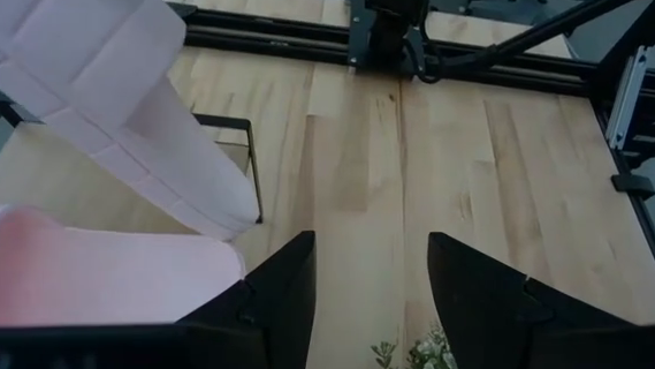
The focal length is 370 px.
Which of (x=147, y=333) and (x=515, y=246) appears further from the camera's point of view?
(x=515, y=246)

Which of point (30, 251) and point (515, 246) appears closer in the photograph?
point (30, 251)

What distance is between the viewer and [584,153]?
556mm

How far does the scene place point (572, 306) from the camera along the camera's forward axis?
62 millimetres

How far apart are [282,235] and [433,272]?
354 millimetres

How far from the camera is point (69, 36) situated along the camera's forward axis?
0.151 metres

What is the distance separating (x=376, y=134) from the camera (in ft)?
1.772

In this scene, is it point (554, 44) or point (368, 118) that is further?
point (554, 44)

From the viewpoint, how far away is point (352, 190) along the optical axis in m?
0.485

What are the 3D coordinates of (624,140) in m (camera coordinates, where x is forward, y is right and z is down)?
(0.563, 0.466, -0.069)

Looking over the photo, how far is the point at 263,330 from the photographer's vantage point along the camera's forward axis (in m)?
0.057

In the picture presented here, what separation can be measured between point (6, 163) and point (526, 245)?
2.003 feet

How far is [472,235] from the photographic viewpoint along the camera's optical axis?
464 millimetres

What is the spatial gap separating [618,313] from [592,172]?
0.210 meters

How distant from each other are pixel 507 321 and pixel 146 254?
23.4cm

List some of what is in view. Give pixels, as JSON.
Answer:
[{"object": "hanging slide", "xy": [108, 103]}]

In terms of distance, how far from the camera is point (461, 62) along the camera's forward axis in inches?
23.48

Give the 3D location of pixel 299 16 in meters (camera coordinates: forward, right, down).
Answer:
(0.667, -0.049, -0.299)
